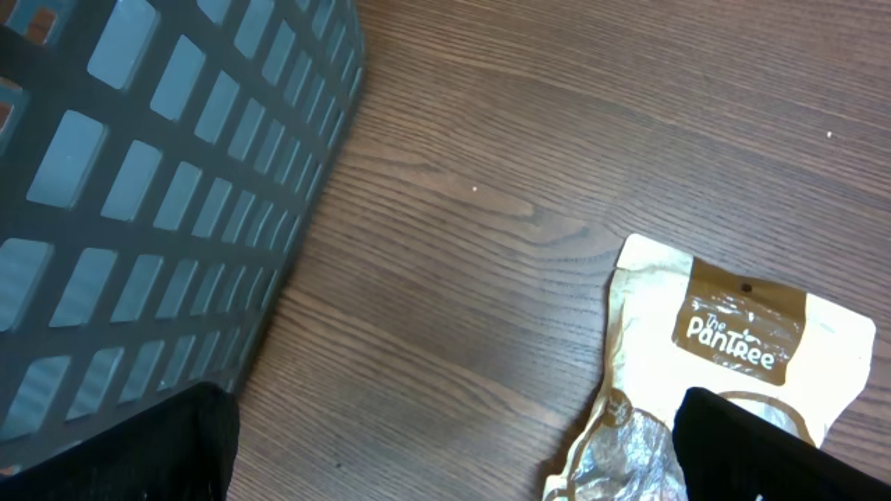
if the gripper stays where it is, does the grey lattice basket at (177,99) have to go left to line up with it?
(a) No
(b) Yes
(a)
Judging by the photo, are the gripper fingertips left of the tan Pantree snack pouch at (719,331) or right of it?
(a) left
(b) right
(a)
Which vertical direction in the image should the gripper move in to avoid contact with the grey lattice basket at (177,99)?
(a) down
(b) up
(a)
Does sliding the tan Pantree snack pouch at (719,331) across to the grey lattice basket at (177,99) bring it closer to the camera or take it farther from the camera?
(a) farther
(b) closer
(b)
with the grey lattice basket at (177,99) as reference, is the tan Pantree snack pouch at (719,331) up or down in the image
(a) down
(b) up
(a)
